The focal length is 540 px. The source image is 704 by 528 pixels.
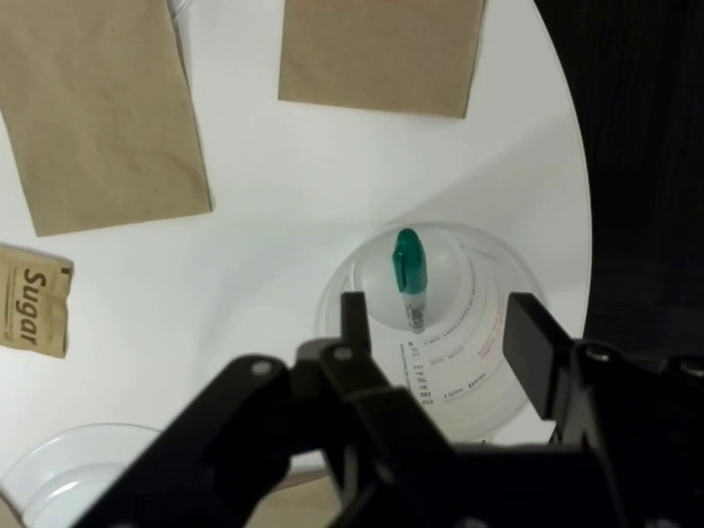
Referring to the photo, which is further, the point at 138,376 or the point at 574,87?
the point at 574,87

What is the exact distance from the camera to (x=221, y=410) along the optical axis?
102 millimetres

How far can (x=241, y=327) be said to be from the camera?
324 millimetres

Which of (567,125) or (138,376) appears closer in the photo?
(567,125)

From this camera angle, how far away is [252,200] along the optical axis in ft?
1.01

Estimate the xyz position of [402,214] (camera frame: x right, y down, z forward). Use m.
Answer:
(0.029, -0.028, 0.310)

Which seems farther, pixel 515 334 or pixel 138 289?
pixel 138 289

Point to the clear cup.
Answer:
[457,366]

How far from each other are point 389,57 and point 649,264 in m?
0.97

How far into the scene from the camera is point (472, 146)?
0.30 meters

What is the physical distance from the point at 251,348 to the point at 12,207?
6.39 inches

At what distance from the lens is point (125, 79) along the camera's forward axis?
29.3 cm

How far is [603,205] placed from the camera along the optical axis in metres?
1.05

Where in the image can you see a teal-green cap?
[411,271]

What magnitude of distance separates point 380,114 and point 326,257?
87 mm

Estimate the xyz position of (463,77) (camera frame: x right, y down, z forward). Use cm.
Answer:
(6.0, -10.2, 29.5)

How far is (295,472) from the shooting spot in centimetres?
34.1

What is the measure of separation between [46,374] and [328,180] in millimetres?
213

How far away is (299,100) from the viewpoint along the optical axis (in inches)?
11.73
